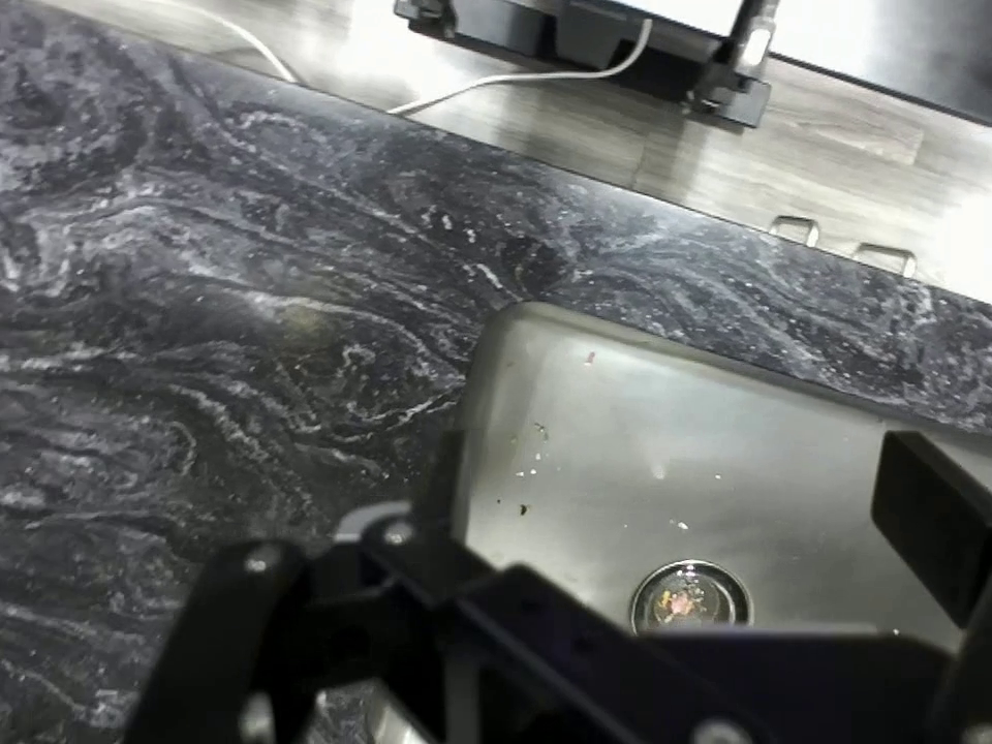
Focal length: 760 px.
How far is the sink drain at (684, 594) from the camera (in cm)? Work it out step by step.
Physical size ≈ 10.3 cm
Edge pixels: (633, 599), (743, 589)
Size in pixels = √((743 - 633)² + (599 - 589)²) = 110 px
Distance = focal length · physical size / size in pixels = 760 · 10.3 / 110 = 71.2 cm
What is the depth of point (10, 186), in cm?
47.6
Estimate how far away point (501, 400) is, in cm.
66.2
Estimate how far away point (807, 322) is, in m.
0.50
